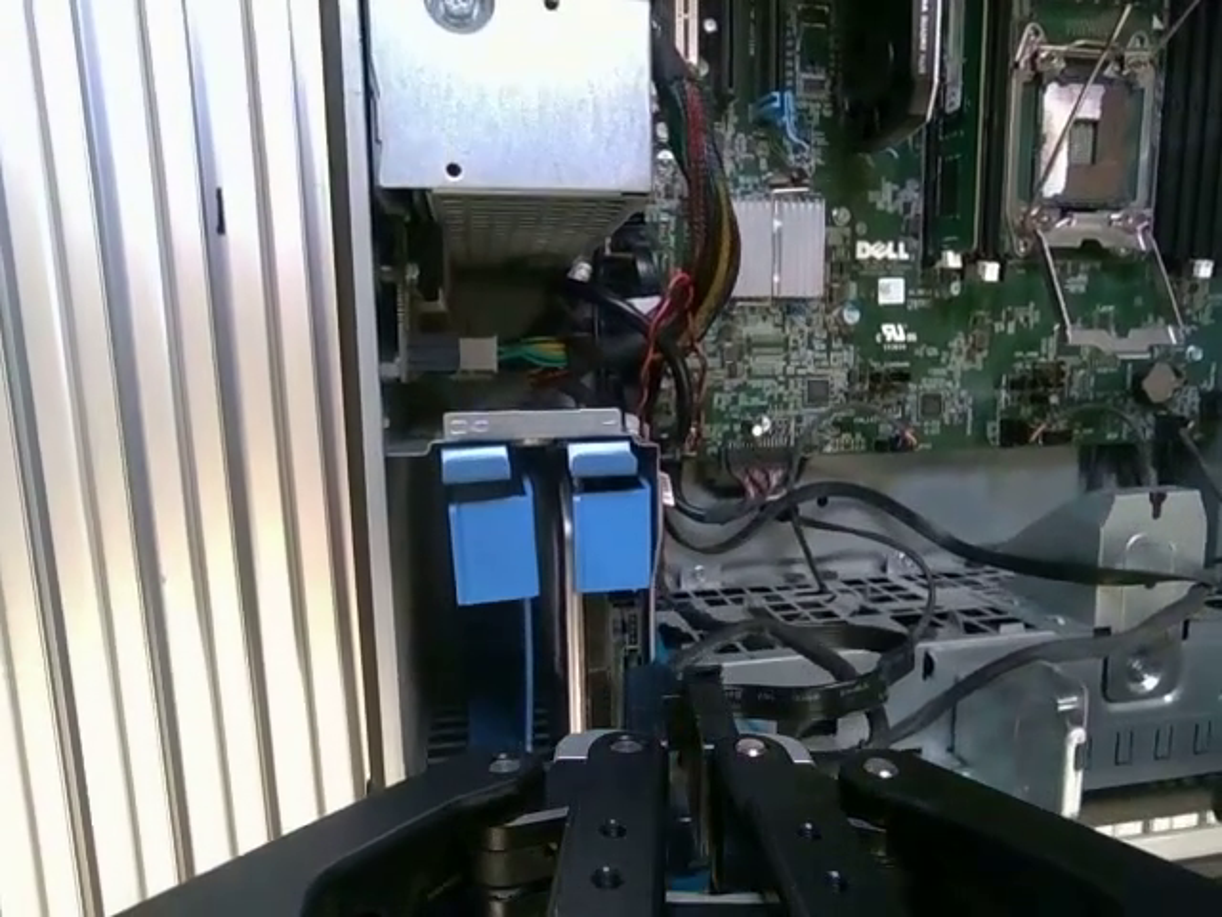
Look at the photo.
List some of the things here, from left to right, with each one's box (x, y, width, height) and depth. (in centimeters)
1. silver heatsink: [369, 0, 284, 266], 16.8 cm
2. black cable: [563, 279, 130, 170], 25.5 cm
3. green motherboard: [693, 0, 529, 455], 35.1 cm
4. black RAM slot: [701, 0, 36, 107], 31.2 cm
5. black RAM slot: [750, 0, 37, 99], 31.7 cm
6. black RAM slot: [922, 113, 23, 153], 33.6 cm
7. black RAM slot: [980, 0, 34, 260], 33.3 cm
8. metal CPU socket: [1029, 76, 124, 134], 35.2 cm

